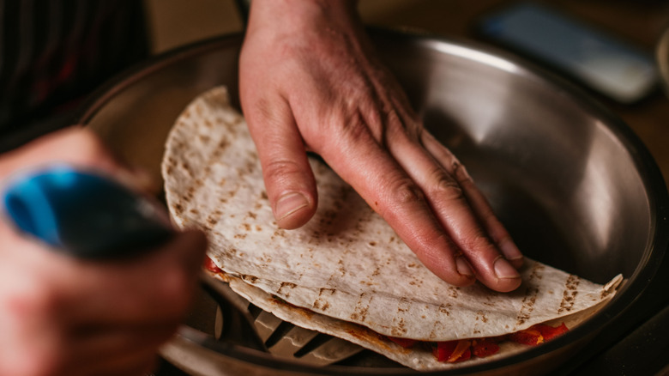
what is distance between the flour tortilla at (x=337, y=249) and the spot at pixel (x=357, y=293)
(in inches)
1.2 inches
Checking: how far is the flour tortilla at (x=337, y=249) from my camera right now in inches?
16.7 inches
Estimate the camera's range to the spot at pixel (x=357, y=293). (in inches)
15.8 inches
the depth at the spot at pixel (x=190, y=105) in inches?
19.4 inches
